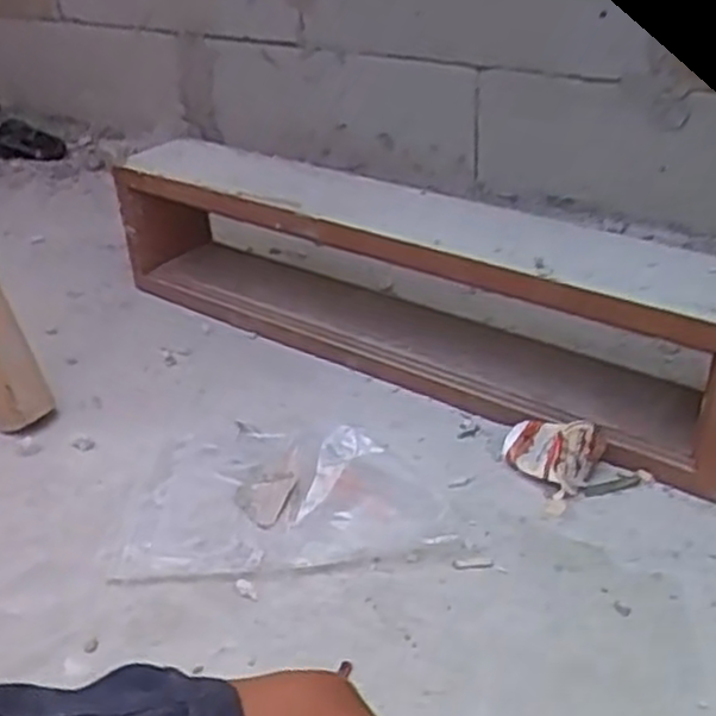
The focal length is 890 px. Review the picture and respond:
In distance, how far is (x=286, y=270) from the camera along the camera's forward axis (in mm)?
1186

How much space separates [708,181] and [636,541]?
26.26 inches

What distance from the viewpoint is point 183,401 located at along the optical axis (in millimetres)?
1006

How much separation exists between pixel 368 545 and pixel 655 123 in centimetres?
71.1

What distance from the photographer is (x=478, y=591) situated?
0.731m

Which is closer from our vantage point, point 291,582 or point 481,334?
point 291,582

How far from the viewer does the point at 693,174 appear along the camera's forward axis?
4.002ft

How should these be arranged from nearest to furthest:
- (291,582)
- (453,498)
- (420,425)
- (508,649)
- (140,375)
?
1. (508,649)
2. (291,582)
3. (453,498)
4. (420,425)
5. (140,375)

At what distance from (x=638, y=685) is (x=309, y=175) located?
2.242 ft

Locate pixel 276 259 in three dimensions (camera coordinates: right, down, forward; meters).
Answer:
(-0.111, -0.133, 1.229)

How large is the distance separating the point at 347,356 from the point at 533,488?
294mm

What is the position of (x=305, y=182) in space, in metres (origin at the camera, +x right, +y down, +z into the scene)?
(-0.063, -0.209, 1.081)

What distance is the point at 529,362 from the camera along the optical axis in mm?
943

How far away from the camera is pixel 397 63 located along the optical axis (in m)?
1.256

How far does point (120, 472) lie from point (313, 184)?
0.407m

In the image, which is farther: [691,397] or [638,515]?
[691,397]

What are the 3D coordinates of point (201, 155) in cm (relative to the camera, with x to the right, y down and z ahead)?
(-19.1, -24.8, 111.2)

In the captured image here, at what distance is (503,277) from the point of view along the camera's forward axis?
2.779 feet

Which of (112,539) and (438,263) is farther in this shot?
(438,263)

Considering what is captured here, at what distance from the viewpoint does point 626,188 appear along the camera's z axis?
124.8cm

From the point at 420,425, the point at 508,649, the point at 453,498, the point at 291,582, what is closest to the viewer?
the point at 508,649

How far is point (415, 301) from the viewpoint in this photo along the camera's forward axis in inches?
43.64

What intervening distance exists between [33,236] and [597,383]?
914 mm
